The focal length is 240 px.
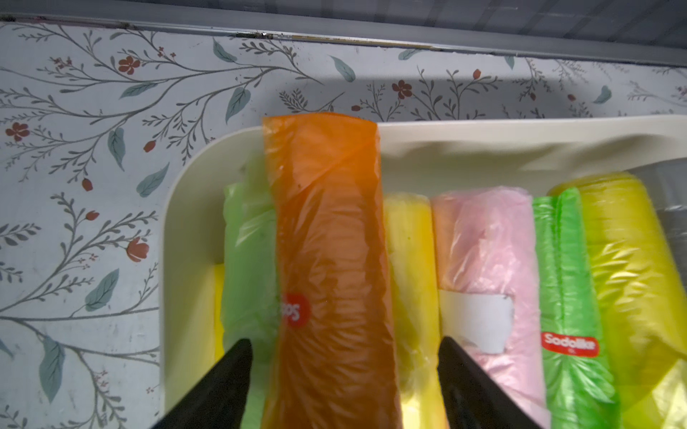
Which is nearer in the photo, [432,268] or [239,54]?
[432,268]

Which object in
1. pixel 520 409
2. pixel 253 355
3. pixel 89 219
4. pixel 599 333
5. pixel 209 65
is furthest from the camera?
pixel 209 65

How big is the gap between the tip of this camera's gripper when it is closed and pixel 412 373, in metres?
0.034

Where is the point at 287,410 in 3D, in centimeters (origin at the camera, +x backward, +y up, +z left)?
(-7.3, -5.6, 1.7)

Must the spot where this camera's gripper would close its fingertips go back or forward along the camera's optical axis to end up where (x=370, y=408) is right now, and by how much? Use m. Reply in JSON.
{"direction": "back", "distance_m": 0.021}

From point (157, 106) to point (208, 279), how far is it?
15.0 centimetres

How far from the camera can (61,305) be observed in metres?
0.172

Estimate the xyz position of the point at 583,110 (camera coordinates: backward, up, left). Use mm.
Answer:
(-245, 100, -245)

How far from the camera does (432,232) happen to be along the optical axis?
123mm

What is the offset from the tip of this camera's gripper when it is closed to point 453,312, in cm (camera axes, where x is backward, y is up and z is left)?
(-1.9, 0.7, -5.2)

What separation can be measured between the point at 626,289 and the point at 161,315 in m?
0.227

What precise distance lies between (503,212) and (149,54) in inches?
11.30

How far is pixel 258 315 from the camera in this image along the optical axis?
10.4 centimetres

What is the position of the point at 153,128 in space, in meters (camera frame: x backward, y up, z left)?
(-0.197, 0.066, 0.155)

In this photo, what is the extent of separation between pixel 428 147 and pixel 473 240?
0.077 meters

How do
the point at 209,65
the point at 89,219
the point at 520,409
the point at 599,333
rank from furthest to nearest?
the point at 209,65
the point at 89,219
the point at 599,333
the point at 520,409

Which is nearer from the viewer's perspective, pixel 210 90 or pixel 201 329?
pixel 201 329

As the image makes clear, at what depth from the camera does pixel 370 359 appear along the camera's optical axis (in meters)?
0.078

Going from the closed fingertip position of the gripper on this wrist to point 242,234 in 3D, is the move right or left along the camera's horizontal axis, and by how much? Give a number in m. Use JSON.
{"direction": "left", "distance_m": 0.046}

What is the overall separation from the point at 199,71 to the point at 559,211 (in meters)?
0.276

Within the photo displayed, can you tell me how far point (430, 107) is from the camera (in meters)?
0.227

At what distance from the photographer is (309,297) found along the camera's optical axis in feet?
0.261

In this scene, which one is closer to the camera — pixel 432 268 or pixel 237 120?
pixel 432 268

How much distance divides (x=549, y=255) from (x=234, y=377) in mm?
150

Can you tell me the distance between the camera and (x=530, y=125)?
5.81 inches

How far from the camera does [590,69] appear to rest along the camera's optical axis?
25.3cm

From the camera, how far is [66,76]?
195 millimetres
